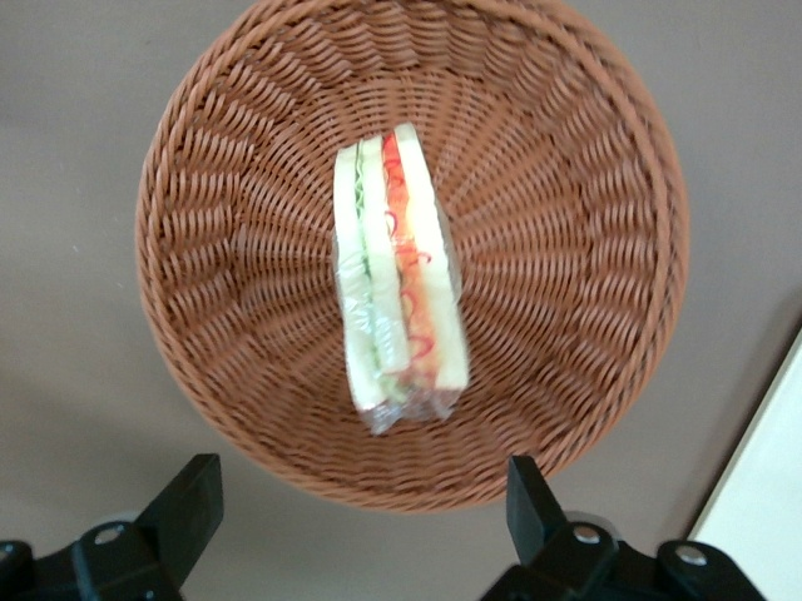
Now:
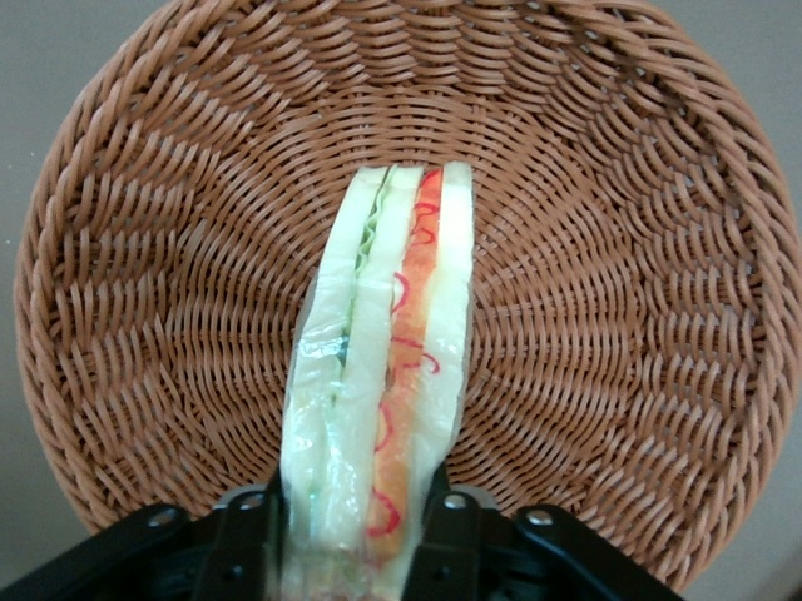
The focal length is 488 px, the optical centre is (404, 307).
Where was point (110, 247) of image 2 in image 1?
[191, 261]
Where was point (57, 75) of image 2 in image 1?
[114, 159]
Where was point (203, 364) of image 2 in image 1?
[275, 326]
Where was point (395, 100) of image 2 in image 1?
[345, 94]
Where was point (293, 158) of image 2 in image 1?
[289, 159]
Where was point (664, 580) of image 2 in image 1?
[636, 367]
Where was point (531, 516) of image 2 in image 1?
on the gripper
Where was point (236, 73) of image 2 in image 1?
[232, 115]
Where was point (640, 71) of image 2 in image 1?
[500, 17]
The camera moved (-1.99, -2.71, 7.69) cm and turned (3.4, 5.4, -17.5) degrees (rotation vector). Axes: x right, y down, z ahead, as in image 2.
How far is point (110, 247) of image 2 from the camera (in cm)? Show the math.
Match in image 1: (191, 261)
Lens distortion: small
With the camera's turn undone = (191, 261) rotated by (-3.4, -5.4, 17.5) degrees = (157, 217)
Disparity in x = 157 − 110 = 47 px
Pixels from centre = 157 − 404 = -247 px
Depth = (focal length × move right − pixels from centre × move ahead) ÷ disparity = (488 × (-1.99) − (-247) × 7.69) ÷ 47 = (-971.12 − (-1899.43)) ÷ 47 = 928.31 ÷ 47 = 19.8 cm
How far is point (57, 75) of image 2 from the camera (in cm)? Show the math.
Match in image 1: (114, 159)
Lens distortion: small
With the camera's turn undone = (114, 159) rotated by (-3.4, -5.4, 17.5) degrees = (113, 93)
Disparity in x = 113 − 57 = 56 px
Pixels from centre = 113 − 404 = -291 px
Depth = (focal length × move right − pixels from centre × move ahead) ÷ disparity = (488 × (-1.99) − (-291) × 7.69) ÷ 56 = (-971.12 − (-2237.79)) ÷ 56 = 1266.67 ÷ 56 = 22.6 cm
